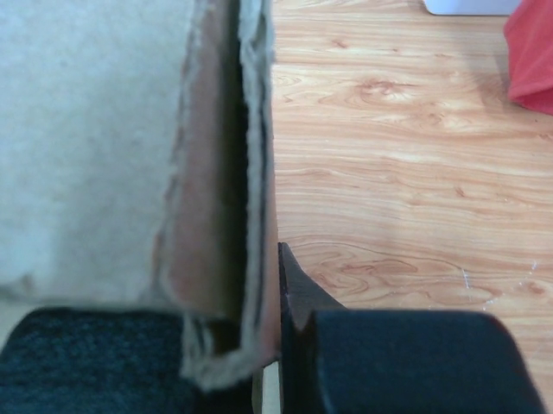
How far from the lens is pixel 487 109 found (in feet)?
0.995

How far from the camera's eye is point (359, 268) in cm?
24.2

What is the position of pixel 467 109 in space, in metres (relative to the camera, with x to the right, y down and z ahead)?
(0.176, -0.088, 0.304)

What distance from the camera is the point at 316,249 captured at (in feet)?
0.819

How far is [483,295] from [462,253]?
0.031 meters

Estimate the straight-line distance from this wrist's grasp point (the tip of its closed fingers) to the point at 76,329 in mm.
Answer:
117

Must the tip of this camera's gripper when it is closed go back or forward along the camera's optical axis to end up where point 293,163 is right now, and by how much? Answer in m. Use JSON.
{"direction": "forward", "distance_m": 0.136}

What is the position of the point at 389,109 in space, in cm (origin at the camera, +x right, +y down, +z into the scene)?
(10.6, -8.8, 30.8)

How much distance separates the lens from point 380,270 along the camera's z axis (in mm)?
241

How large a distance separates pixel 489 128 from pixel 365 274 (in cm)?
18.0

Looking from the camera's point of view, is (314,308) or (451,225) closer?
(314,308)

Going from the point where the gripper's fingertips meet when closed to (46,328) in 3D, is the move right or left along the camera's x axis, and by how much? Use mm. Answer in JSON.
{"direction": "left", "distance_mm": 16}

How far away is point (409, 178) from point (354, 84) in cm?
11.3

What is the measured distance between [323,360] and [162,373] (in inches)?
0.58

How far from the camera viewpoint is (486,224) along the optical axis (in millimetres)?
253

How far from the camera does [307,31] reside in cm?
36.1

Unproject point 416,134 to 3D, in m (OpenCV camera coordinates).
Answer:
(0.125, -0.062, 0.294)

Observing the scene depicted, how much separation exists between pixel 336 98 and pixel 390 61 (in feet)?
0.249

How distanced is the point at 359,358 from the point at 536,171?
1.053 ft

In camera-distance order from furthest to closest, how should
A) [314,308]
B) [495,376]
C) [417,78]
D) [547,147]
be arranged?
[417,78]
[547,147]
[314,308]
[495,376]

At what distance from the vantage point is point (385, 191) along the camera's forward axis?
0.270 m

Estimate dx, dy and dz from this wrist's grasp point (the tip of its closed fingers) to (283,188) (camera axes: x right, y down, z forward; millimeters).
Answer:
(14, -33, 125)

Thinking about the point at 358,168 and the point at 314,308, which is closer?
the point at 314,308

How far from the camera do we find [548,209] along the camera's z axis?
0.257 metres

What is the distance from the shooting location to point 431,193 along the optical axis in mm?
267

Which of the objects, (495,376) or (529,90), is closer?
(495,376)

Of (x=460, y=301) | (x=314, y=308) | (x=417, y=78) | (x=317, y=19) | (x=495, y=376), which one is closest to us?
(x=495, y=376)
